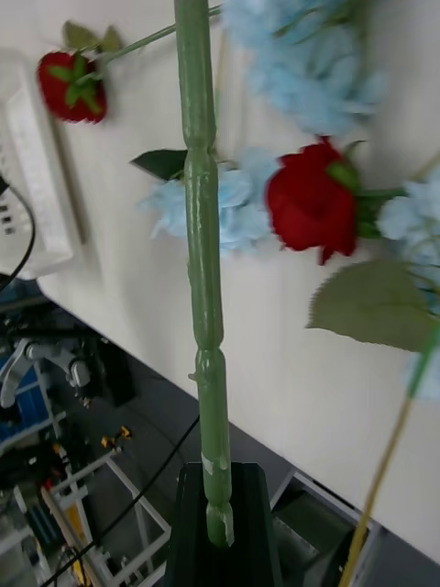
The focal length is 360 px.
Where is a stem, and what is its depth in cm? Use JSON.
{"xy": [387, 459], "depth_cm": 33.0}
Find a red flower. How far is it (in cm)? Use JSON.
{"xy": [302, 203], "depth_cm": 23.7}
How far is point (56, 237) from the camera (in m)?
0.782
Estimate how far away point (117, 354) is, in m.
2.624
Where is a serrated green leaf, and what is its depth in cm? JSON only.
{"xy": [380, 300], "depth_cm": 24.8}
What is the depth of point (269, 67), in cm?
21.9
